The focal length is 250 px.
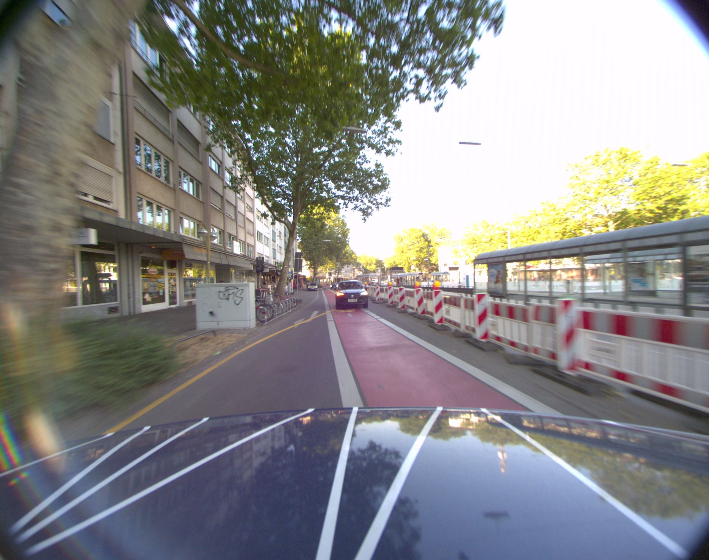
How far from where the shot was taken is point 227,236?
21.5 meters

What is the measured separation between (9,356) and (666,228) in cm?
1406

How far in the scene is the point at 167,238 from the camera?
10.1m

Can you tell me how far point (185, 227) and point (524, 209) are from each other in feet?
207

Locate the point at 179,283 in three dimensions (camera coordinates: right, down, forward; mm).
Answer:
(-10350, 49, 14566)

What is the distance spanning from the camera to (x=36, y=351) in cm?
266

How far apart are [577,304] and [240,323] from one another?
1267 centimetres

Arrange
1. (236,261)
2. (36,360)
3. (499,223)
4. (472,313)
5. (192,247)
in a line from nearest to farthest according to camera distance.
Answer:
(36,360) < (472,313) < (192,247) < (236,261) < (499,223)

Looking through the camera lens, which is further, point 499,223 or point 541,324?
point 499,223

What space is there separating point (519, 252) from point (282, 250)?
42.3 meters

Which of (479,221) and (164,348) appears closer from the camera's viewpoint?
(164,348)

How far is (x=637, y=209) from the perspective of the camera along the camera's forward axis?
91.3ft

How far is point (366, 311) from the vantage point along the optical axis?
513 inches

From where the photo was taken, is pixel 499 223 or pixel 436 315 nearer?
pixel 436 315

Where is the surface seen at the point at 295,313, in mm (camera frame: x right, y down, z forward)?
(-3286, 1657, 13547)

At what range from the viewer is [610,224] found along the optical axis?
3344 cm

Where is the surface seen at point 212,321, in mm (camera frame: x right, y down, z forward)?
(-4548, 1225, 7910)

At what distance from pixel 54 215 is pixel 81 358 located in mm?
1671

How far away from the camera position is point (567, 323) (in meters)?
3.35

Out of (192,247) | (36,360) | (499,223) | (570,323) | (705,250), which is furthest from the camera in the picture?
(499,223)

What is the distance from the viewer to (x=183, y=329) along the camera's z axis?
880 centimetres

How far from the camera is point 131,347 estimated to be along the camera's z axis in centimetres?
341

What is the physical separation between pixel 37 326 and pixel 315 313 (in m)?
10.6
